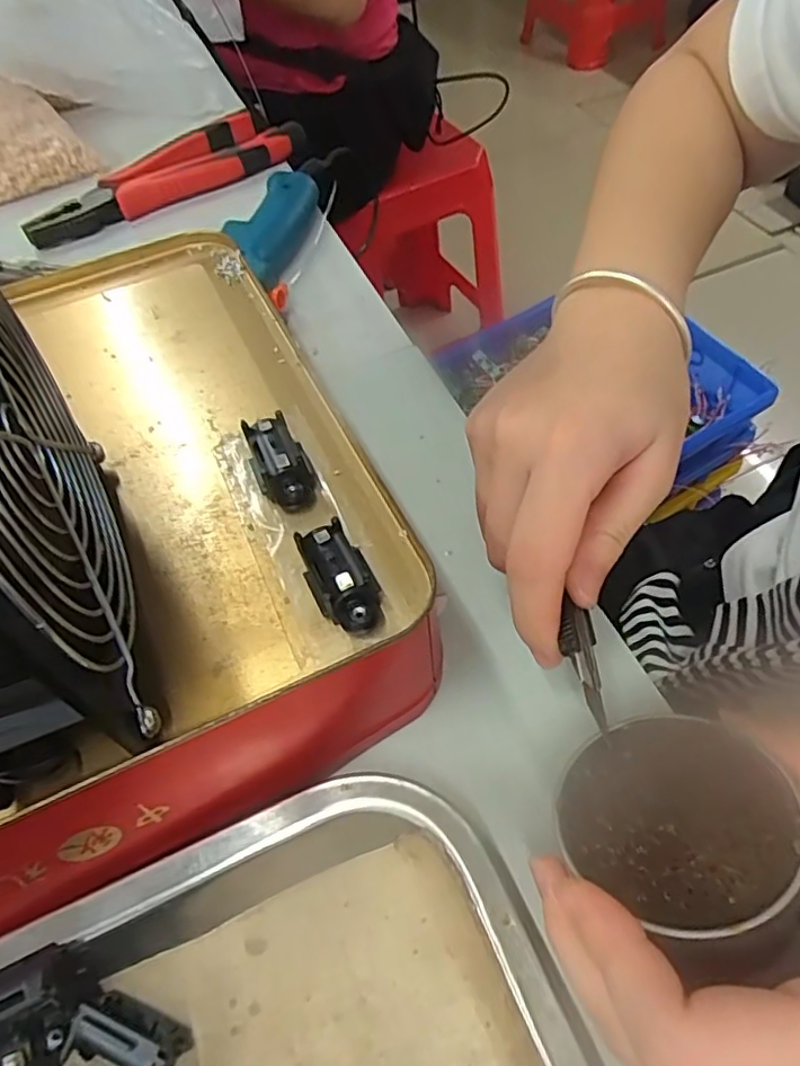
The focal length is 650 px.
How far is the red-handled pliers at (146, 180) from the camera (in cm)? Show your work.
Edge pixels: (26, 238), (295, 126)
Real size parallel to the image plane ≈ 20.0 cm
Apparent size = √((295 - 26)² + (238 - 126)²) = 291 px
Distance from the camera = focal length × real size / apparent size = 650 × 20.0 / 291 = 44.7 cm
